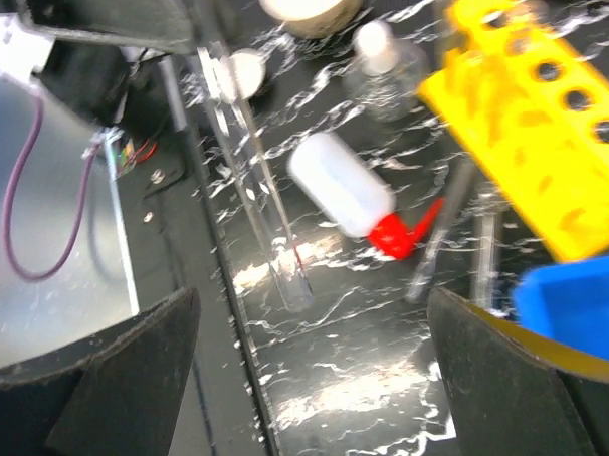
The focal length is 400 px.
Query: What distance along the pointing axis separates the jaws from the translucent white squeeze bottle at (357, 200)?
(a) 0.13 m (b) 0.38 m (c) 0.27 m (d) 0.19 m
Result: d
Query: Would the gripper still be short of the larger white bowl at (308, 18) after advancing 0.5 m in the direction it points?
(a) No (b) Yes
Result: a
Query: how far r the fingers from the blue bin at (576, 304)
(a) 0.61 m (b) 0.29 m
Result: b
Query: On which side, left or right, of the fingers is the translucent white squeeze bottle at (357, 200)?
(a) right (b) left
Result: a
Query: Report fingertip-to-red cap at (390, 235) range.
(a) 0.44 m (b) 0.22 m (c) 0.87 m (d) 1.72 m
Result: b
Query: Can you confirm the jaws are lined up with the larger white bowl at (308, 18) to within 0.015 m?
(a) No (b) Yes
Result: a
